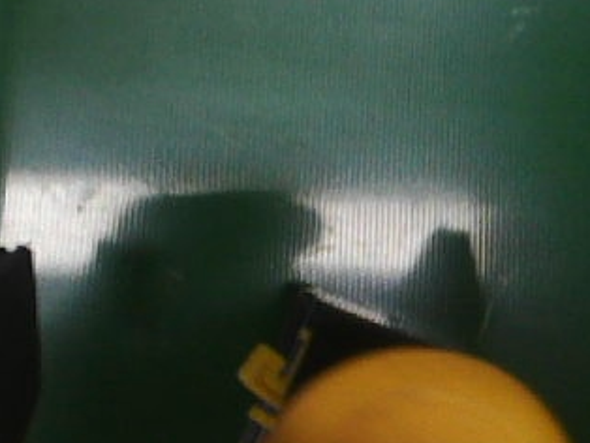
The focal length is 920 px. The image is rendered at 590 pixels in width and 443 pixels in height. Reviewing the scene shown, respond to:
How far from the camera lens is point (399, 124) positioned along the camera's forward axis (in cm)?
17.8

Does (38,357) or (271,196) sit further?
(271,196)

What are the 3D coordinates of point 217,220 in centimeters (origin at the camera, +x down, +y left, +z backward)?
(0.0, 1.5, -17.7)

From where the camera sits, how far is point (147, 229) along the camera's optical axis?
6.94 inches

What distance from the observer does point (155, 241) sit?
176mm

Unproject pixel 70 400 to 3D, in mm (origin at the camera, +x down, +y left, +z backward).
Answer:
(32, 40, -175)

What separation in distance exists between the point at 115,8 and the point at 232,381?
0.242 feet

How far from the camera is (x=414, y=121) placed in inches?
7.02

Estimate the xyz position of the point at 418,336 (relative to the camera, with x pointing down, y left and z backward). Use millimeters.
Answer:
(21, -23, -178)

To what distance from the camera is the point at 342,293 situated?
7.00 inches

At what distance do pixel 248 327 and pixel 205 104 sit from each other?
4.3 centimetres

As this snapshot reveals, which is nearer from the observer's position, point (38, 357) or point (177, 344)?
point (38, 357)

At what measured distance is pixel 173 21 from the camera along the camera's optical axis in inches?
6.92

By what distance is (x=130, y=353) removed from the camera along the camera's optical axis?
0.176m

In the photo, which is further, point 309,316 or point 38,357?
point 309,316

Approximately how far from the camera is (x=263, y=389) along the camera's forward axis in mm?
170

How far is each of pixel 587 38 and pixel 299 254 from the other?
71 mm

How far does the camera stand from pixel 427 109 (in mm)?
178

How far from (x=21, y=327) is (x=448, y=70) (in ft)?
0.331

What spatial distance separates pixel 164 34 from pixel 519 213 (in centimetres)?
7.7

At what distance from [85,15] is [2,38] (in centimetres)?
1.6
